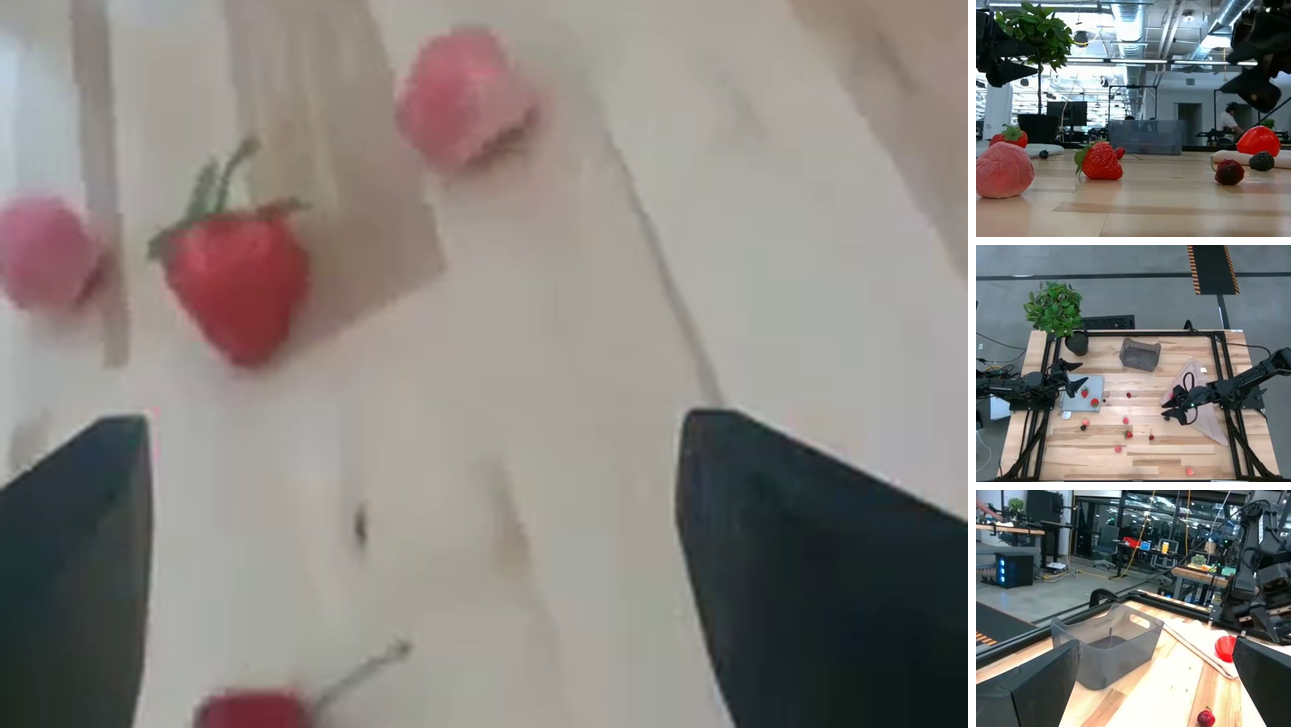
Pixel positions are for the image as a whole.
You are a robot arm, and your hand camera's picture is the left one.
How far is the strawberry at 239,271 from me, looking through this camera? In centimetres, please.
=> ~28.7 centimetres.
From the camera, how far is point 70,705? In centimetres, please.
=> ~8.0 centimetres.
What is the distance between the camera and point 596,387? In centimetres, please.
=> ~25.6 centimetres.
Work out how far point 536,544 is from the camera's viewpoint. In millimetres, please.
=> ~249 millimetres.
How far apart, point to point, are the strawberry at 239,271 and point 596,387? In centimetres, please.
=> ~8.5 centimetres.
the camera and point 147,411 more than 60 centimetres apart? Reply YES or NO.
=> NO.
